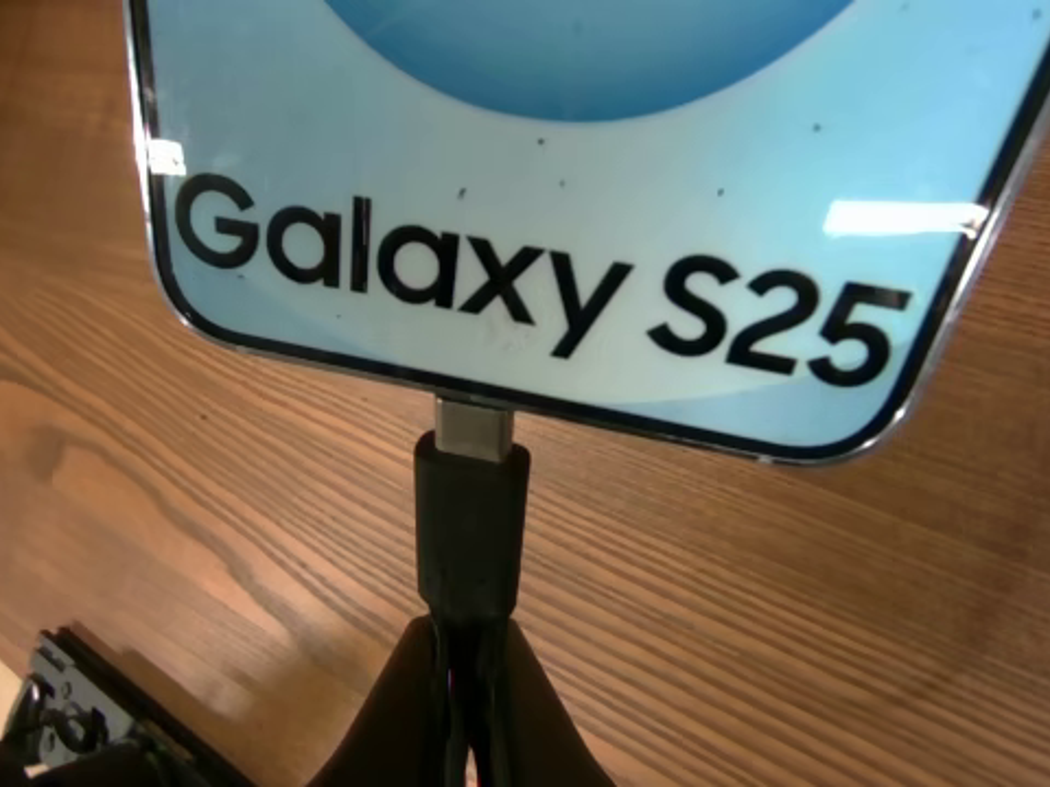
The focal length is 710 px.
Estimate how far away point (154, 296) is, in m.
0.504
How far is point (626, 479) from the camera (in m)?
0.331
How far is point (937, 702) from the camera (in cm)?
26.6
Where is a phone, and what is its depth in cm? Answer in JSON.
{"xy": [615, 215], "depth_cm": 5.5}
